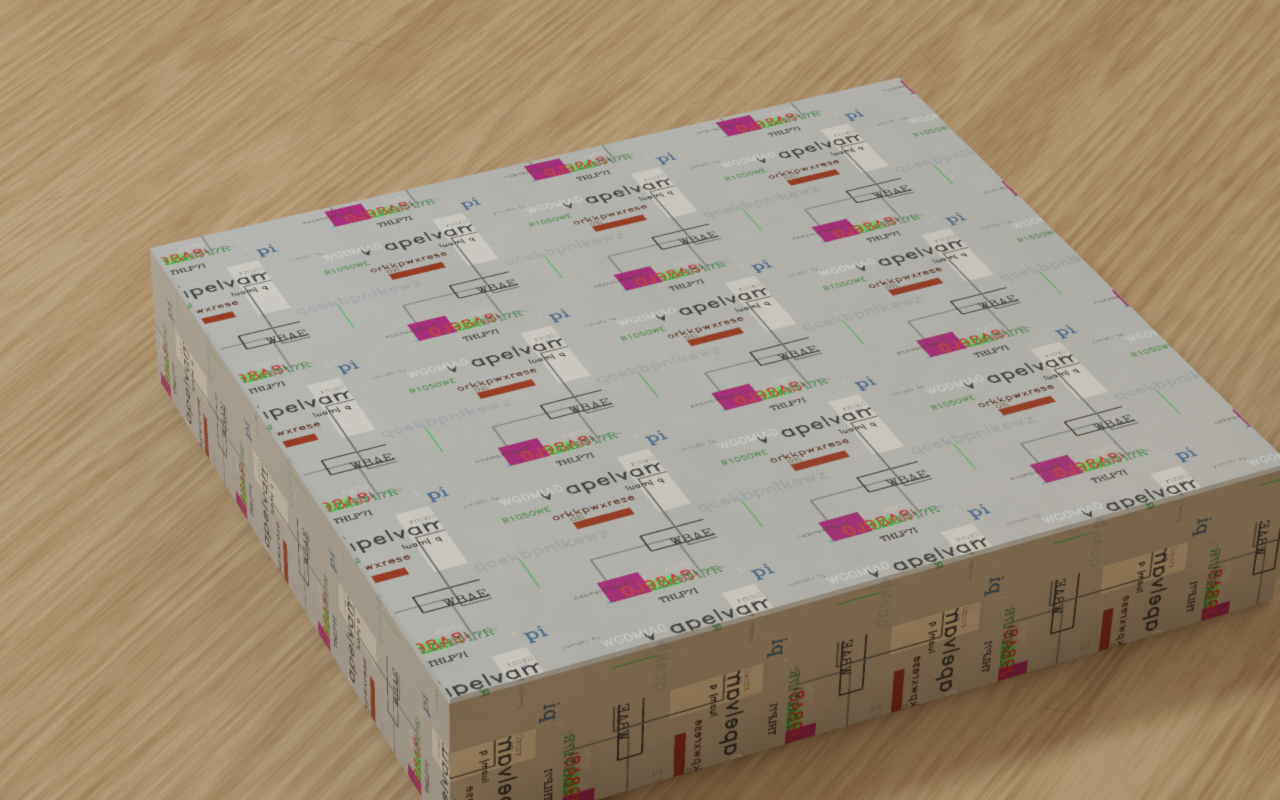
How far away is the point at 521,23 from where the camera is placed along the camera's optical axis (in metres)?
1.160

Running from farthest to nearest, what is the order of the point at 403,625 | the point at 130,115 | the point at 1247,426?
the point at 130,115, the point at 1247,426, the point at 403,625

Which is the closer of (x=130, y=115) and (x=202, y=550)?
(x=202, y=550)

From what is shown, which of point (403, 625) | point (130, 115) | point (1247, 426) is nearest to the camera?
point (403, 625)

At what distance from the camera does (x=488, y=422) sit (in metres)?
0.917

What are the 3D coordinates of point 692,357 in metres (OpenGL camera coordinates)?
(0.013, 0.011, -0.942)

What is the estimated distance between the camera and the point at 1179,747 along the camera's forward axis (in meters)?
0.890

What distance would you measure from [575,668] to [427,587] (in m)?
0.044

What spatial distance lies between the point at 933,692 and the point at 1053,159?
0.251 m

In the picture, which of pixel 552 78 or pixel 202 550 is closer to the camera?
pixel 202 550

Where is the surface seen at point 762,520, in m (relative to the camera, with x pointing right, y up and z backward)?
(0.029, -0.028, -0.888)

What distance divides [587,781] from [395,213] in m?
0.193

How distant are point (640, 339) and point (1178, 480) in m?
0.140

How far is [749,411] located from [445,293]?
0.090 m

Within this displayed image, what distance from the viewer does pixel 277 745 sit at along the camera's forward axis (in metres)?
0.884

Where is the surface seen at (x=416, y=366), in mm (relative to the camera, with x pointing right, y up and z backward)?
(-55, 8, -936)

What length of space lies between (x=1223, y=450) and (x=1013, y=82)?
0.249 metres

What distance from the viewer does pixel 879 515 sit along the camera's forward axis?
2.921 ft

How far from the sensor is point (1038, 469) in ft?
2.975

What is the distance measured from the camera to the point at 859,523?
0.888 metres

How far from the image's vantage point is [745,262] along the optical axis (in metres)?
0.977

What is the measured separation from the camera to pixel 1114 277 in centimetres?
105.2
